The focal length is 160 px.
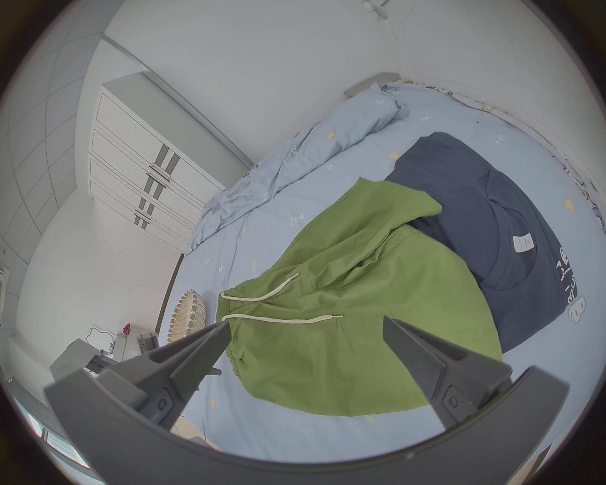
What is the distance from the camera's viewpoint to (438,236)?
22.1cm

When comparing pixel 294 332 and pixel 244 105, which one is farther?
pixel 244 105

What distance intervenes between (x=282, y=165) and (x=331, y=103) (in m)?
1.049

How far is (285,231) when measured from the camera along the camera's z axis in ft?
1.623

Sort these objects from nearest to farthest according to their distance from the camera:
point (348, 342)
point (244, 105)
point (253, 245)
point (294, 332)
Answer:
point (348, 342), point (294, 332), point (253, 245), point (244, 105)

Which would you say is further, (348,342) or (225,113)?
(225,113)

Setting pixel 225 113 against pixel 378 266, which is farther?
pixel 225 113

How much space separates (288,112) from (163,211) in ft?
5.334

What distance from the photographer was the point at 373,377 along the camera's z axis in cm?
18.2

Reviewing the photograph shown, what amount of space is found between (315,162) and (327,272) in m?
0.462

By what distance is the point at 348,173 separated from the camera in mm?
459

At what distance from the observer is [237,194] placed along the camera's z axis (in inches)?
31.39

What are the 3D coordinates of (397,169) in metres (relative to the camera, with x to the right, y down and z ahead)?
(0.228, -0.175, 0.334)

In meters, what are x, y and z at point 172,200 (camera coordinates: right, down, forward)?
(-1.290, -0.423, 1.349)

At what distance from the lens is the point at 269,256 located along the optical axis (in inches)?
18.98

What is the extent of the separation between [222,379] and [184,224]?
1814 mm

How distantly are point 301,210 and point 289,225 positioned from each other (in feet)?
0.205

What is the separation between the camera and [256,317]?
31.4cm

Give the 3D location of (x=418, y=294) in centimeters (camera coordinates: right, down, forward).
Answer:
(16.7, 7.3, 19.7)

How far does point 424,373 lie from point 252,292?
0.347 m

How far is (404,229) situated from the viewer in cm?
21.6

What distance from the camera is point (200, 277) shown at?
0.742 meters

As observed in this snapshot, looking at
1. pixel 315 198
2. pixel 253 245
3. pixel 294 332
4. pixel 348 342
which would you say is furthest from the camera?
pixel 253 245
